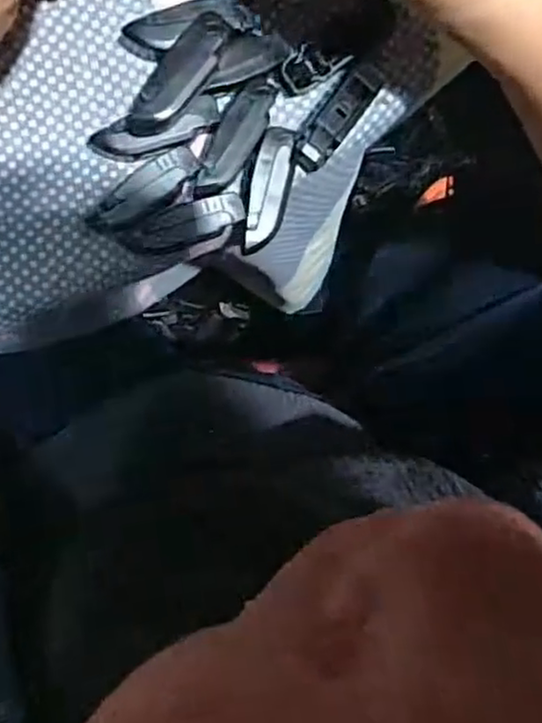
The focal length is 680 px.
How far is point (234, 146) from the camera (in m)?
0.290
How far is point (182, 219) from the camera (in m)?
0.295
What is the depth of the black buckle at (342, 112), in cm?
29.8
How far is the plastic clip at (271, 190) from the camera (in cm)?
29.9
